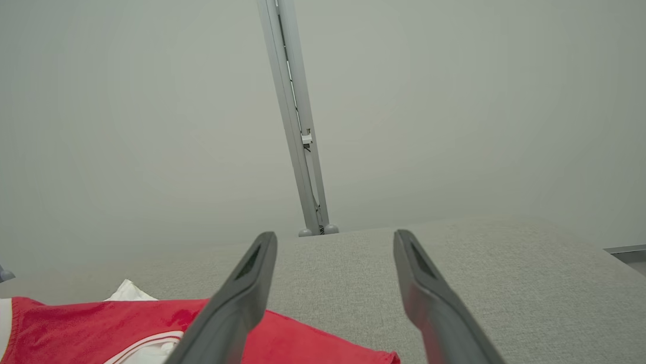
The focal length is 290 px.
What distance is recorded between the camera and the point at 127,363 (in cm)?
23.3

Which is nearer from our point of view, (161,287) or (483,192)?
(161,287)

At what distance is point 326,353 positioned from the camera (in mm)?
232

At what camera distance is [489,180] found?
0.71 meters

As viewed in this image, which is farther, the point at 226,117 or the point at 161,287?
the point at 226,117

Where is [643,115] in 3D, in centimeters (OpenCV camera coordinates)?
(73.4, -15.5, 62.8)

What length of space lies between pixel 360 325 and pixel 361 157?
49.8 centimetres

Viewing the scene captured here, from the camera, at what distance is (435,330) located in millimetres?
67

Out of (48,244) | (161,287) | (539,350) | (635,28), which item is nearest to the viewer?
(539,350)

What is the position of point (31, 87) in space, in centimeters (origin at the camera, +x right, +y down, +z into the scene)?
(-68.1, -22.1, 69.3)

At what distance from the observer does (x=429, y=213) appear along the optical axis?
2.475 feet

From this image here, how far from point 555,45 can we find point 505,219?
43.0 cm

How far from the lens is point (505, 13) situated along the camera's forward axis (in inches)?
23.80

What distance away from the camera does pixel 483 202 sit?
2.403 ft

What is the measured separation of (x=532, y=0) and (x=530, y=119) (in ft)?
0.78

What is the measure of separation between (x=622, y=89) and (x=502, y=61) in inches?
11.21

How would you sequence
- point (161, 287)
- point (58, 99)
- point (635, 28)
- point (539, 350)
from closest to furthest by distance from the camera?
point (539, 350)
point (161, 287)
point (635, 28)
point (58, 99)

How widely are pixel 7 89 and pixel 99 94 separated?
0.23m

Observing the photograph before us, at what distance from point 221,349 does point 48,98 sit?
925mm

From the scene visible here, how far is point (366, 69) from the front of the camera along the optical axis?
0.66 m

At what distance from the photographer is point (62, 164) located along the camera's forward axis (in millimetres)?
750

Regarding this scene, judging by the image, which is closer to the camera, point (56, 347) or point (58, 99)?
point (56, 347)

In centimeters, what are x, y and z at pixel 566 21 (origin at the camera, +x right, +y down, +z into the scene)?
(49.9, -33.0, 59.7)
